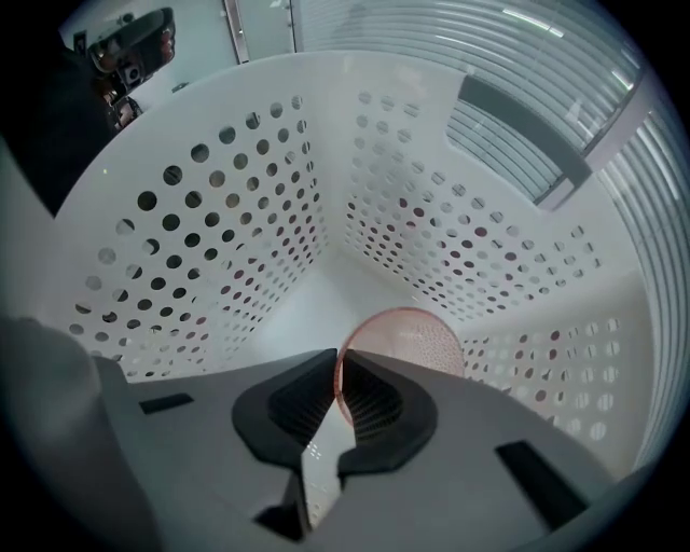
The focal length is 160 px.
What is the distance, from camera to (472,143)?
0.270m
